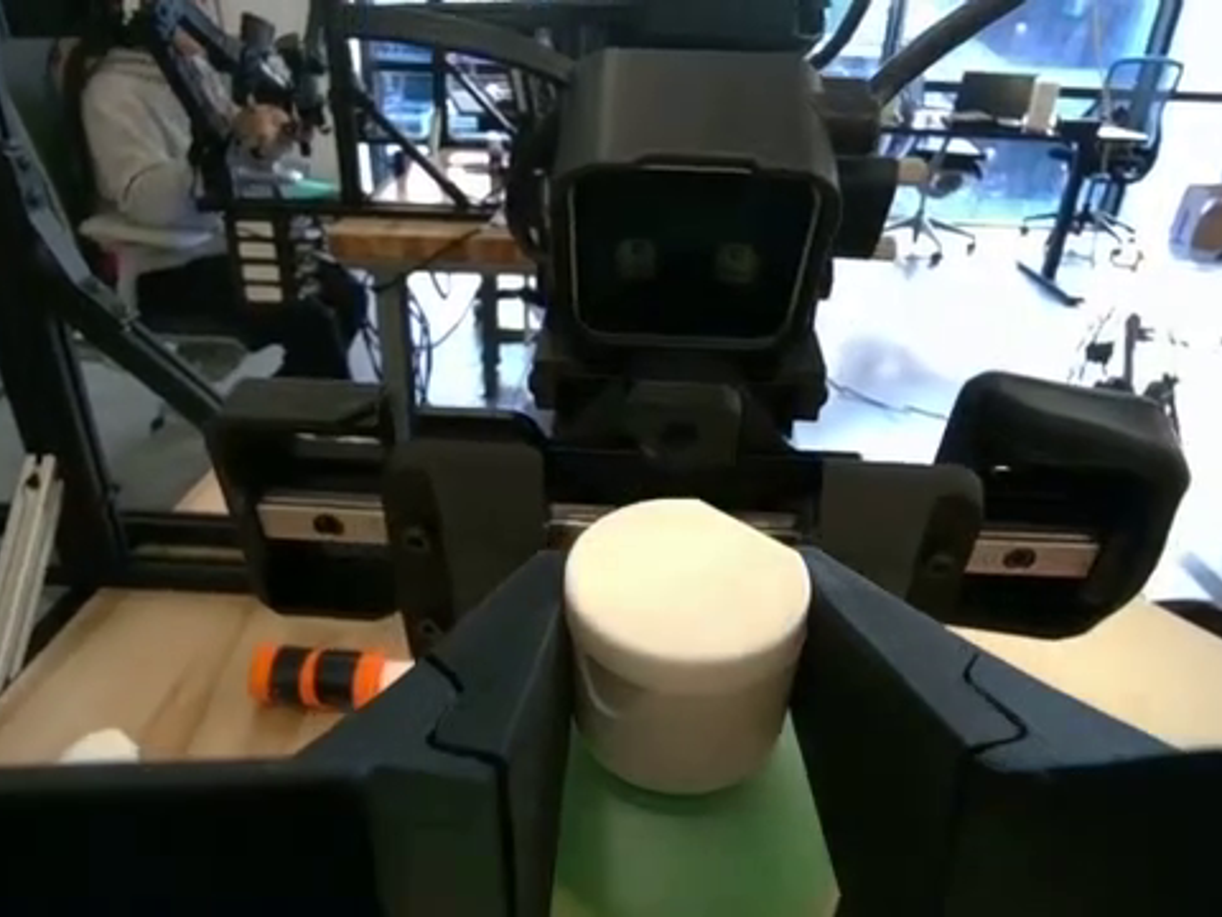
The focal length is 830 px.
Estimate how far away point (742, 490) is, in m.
0.165
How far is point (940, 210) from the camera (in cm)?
451.9
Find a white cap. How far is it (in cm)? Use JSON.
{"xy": [683, 584], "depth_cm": 8.9}
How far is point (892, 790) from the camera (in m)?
0.073
